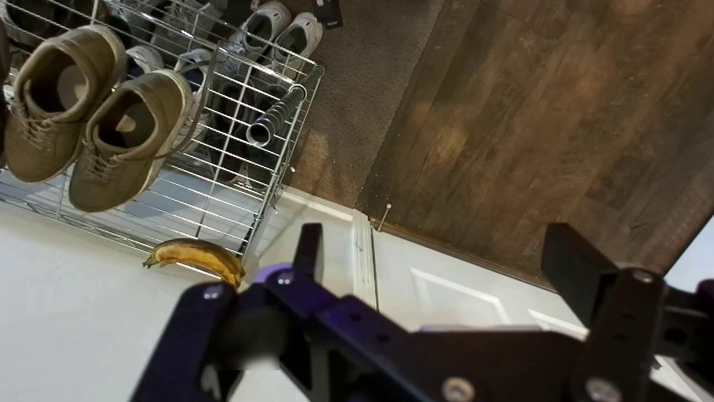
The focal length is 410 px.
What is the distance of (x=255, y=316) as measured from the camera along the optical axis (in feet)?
0.362

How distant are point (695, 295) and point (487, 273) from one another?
1385 mm

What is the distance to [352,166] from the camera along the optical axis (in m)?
1.365

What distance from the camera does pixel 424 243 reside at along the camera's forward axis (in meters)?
1.441

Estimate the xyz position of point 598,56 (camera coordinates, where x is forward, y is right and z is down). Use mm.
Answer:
(1267, 739, -452)

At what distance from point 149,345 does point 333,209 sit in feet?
2.656

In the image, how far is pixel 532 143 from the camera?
4.511 ft

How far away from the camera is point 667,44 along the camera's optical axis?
1.251 meters

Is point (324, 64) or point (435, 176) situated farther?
point (435, 176)

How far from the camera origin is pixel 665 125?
4.440 feet

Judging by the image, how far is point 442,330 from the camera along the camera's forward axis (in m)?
1.002

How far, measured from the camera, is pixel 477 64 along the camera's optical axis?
4.162ft

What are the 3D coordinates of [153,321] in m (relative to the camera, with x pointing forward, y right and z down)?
(0.667, -0.334, 0.195)

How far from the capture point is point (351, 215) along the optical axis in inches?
54.70

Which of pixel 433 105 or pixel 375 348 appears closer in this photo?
pixel 375 348

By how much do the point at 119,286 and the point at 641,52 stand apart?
5.005ft

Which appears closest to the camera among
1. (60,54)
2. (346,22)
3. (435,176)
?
(60,54)

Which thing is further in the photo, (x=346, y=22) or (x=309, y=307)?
(x=346, y=22)

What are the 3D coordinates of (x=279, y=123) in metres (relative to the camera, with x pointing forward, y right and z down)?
(0.436, -0.085, -0.084)

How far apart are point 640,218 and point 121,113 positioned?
1.645 metres

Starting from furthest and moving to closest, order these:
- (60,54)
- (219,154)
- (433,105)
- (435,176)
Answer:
(435,176)
(433,105)
(219,154)
(60,54)

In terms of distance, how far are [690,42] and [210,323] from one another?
1639mm

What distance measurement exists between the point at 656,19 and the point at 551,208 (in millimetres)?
650
